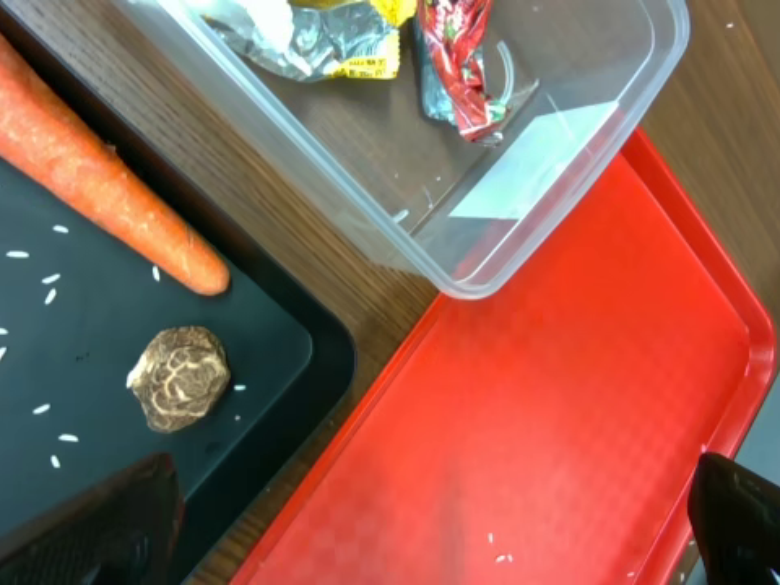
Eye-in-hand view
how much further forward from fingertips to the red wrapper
237 millimetres

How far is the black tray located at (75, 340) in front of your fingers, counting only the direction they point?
121 millimetres

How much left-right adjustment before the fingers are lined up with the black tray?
156 millimetres to the left

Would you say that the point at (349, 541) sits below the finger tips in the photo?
yes

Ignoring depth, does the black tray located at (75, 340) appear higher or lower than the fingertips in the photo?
higher

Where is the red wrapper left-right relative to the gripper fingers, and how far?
6 millimetres to the right

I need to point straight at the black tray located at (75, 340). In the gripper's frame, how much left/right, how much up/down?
156 millimetres to the left and 44 millimetres down

